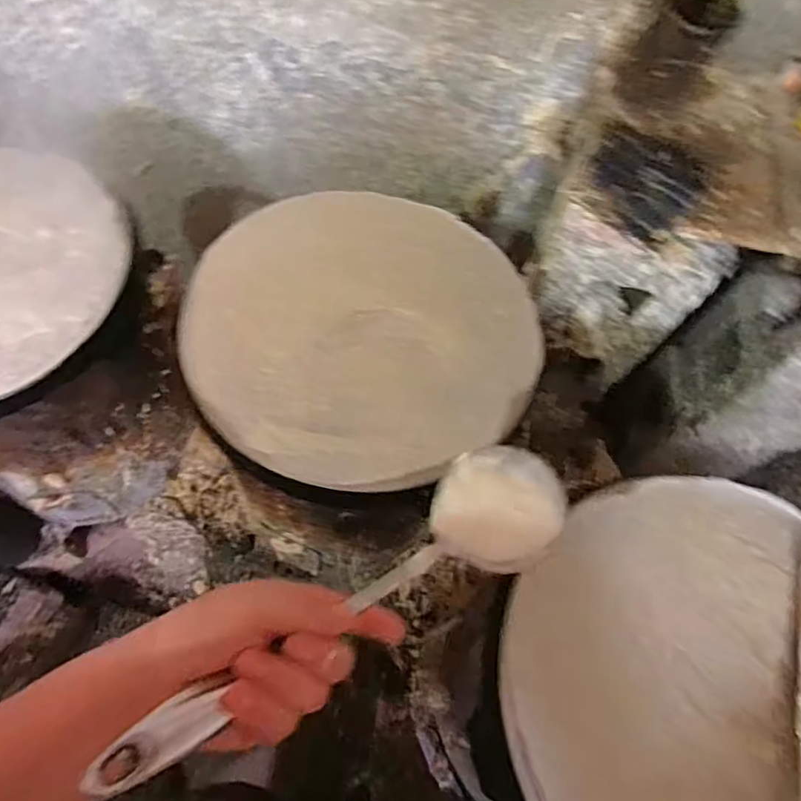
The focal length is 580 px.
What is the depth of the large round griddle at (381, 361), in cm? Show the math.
Endpoints: (178, 342), (543, 342)
Real span ~ 38.9 cm
Span in the image = 543 - 178 = 365 px
Distance = focal length * real span / span in the image = 580 * 38.9 / 365 = 61.8 cm
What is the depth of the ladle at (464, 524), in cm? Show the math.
Endpoints: (96, 800), (526, 450)
Real span ~ 34.3 cm
Span in the image = sqrt((526 - 96)**2 + (800 - 450)**2) = 554 px
Distance = focal length * real span / span in the image = 580 * 34.3 / 554 = 35.9 cm
